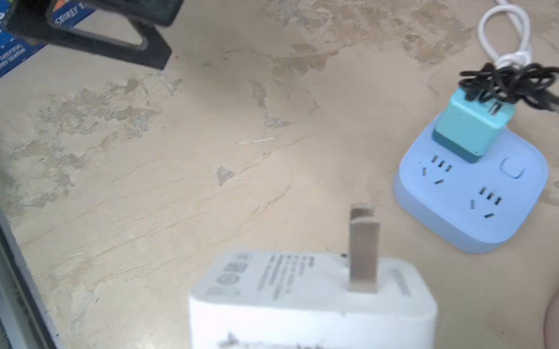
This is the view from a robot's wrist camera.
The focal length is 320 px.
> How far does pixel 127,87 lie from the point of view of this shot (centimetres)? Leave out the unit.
36.9
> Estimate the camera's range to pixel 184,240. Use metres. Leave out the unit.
0.278
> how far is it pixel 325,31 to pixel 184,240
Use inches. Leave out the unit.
10.3
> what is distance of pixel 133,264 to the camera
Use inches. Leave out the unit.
10.8
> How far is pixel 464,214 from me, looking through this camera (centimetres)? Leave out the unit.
22.7
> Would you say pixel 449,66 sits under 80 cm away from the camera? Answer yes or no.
Yes.
